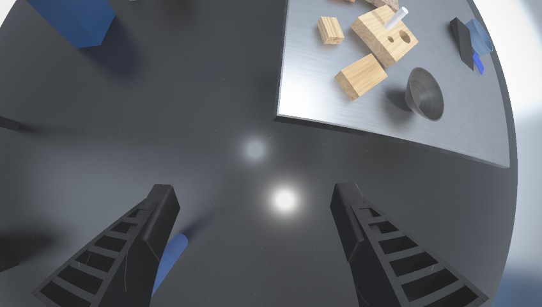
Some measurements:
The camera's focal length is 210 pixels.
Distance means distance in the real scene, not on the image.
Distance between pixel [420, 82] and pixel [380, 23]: 11.1 cm
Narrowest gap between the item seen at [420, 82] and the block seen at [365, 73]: 3.1 cm
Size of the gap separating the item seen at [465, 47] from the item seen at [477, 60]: 1.5 cm
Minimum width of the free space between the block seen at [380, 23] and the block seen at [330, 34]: 3.4 cm
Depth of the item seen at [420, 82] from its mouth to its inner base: 3.2 cm
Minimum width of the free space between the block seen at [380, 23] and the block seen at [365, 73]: 2.8 cm
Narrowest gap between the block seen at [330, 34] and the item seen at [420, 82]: 10.5 cm
